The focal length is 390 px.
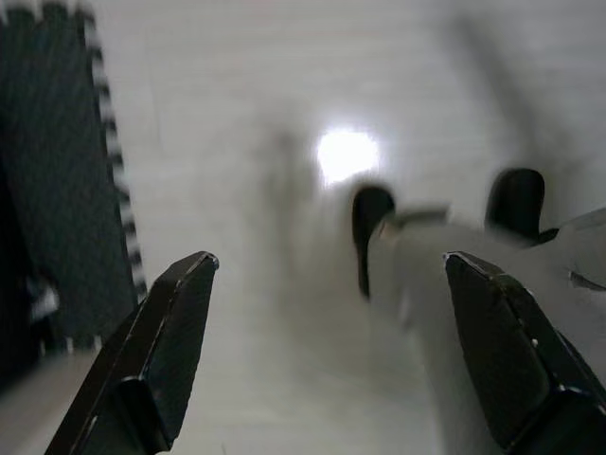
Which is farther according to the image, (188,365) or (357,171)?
(357,171)

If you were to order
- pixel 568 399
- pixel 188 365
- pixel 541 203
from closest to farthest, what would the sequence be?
pixel 568 399 < pixel 188 365 < pixel 541 203

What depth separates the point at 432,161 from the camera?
1.880 ft

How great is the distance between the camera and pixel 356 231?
0.58m

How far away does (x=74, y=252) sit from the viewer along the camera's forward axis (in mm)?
593

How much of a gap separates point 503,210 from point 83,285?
2.123 feet

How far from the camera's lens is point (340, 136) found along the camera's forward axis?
57.4cm

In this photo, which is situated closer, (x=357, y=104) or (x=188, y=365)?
(x=188, y=365)

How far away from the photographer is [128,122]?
1.946 feet

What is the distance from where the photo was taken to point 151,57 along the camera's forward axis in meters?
0.58

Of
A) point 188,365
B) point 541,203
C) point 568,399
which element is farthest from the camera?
point 541,203

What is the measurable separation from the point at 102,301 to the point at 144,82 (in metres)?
0.34

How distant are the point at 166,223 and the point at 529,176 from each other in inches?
21.62

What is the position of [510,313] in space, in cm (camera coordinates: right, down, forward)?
(4.2, 1.8, 7.9)

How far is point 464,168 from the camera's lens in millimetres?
573

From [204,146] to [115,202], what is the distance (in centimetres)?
15.7

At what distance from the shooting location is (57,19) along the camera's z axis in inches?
21.54

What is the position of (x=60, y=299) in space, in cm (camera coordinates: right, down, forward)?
(-38.4, 11.5, 60.6)

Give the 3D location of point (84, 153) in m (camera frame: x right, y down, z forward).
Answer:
(-0.330, -0.108, 0.578)

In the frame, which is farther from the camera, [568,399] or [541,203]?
[541,203]

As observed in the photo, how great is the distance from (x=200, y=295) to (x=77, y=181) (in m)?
0.60

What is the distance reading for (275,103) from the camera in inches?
22.60

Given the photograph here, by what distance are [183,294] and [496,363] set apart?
2.70 inches
